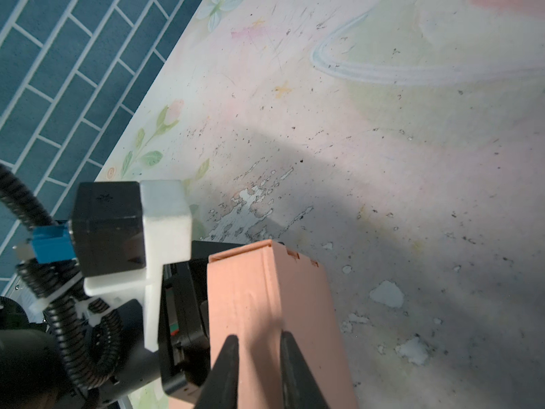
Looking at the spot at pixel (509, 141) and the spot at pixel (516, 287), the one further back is the spot at pixel (509, 141).
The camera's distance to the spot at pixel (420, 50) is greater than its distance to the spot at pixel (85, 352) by 12.5 cm.
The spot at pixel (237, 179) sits 27.2 cm from the camera.
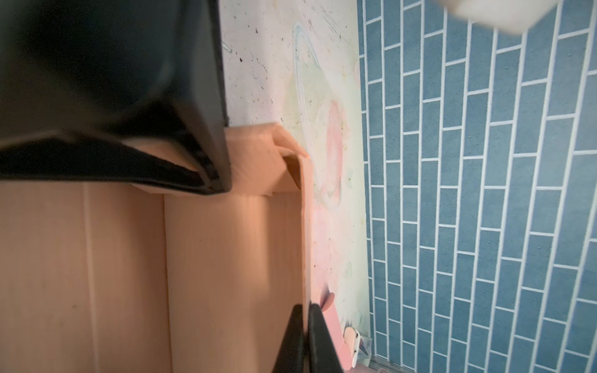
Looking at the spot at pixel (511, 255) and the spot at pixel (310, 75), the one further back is the spot at pixel (511, 255).
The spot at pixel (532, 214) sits 44.2 cm from the camera.
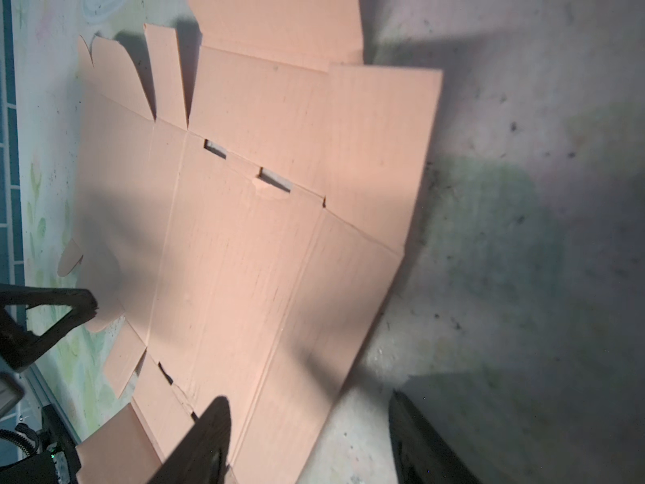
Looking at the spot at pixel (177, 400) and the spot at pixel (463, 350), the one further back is the spot at pixel (177, 400).
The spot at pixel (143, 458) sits 18.1 cm from the camera.
